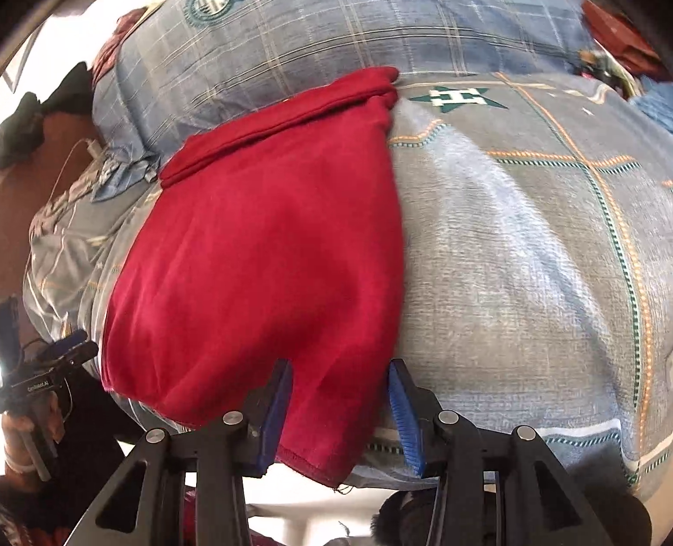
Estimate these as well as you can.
The difference in camera distance, point (x=227, y=195) minus point (x=232, y=230), is 3.6 cm.
The distance between the lens and the garment at (x=263, y=267) is 15.8 cm.
In terms of distance to the camera, between point (x=385, y=359) and point (x=331, y=168) the larger belongs to point (x=331, y=168).
Point (x=394, y=230) lies at roughly 14.0 cm from the camera.
From the look of it, point (x=218, y=300) is 16.3 cm from the camera.
Point (x=344, y=313) lies at roughly 12.7 cm from the camera.
The distance from point (x=232, y=230) to the garment at (x=263, y=267) is 5.5 cm.
The distance from point (x=218, y=300) to point (x=344, y=313) is 8.8 cm.
